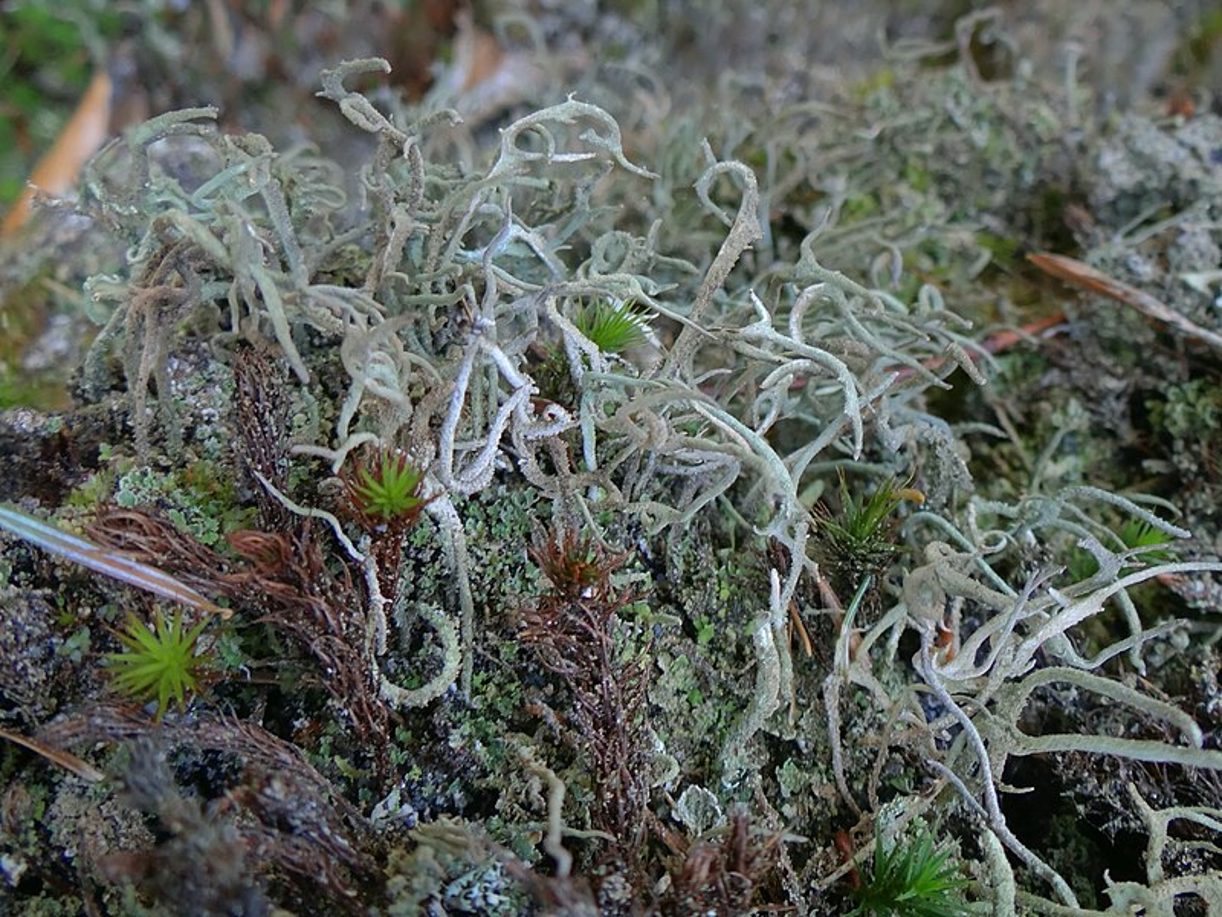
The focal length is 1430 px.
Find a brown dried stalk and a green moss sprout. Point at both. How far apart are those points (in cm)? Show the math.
Brown dried stalk: pixel (594, 677), depth ~ 13.5 cm
Green moss sprout: pixel (158, 661), depth ~ 13.0 cm
Gap in the image plane ~ 4.0 cm
Depth gap = 13.5 - 13.0 = 0.5 cm
Straight-line distance = sqrt(gap in the image plane**2 + depth gap**2) = sqrt(4.0**2 + 0.5**2) = 4.0 cm
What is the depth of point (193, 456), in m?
0.15
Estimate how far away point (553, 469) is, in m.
0.15
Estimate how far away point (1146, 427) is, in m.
0.18
